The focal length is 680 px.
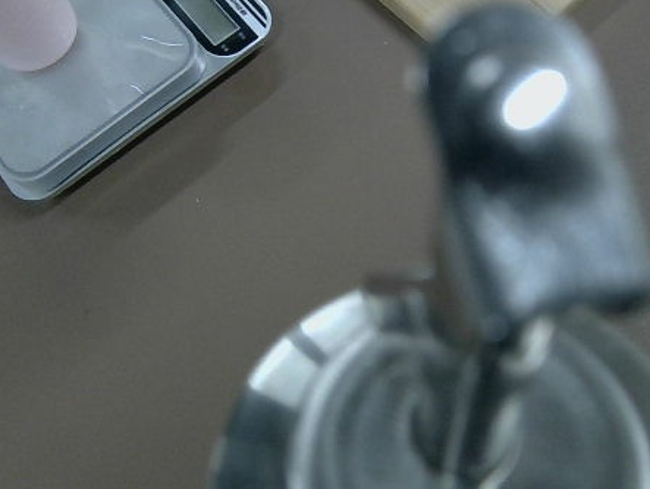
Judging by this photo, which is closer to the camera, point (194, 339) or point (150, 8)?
point (194, 339)

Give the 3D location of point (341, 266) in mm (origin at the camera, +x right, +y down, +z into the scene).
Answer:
(10, 14, 420)

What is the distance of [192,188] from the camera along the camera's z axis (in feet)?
1.472

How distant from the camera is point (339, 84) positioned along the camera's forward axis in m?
0.458

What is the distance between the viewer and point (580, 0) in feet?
1.453

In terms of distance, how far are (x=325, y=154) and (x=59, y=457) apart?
24.2 centimetres

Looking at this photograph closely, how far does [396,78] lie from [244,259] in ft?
0.519

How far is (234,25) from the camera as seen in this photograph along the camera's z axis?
0.456m

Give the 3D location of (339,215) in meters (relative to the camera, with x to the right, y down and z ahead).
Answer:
(0.009, -0.019, 0.430)

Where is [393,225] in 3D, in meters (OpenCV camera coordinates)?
(0.043, -0.012, 0.423)

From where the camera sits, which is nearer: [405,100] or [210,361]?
[210,361]

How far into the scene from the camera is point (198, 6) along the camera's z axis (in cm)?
46.4

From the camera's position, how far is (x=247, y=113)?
460 millimetres

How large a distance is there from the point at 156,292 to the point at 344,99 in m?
0.175

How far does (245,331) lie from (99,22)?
22.4 cm

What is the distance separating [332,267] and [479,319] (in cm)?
19.5

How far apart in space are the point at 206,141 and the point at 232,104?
31 mm

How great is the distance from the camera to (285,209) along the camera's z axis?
436mm

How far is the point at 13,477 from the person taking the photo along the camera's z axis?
40.7 cm

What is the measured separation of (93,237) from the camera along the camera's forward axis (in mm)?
447
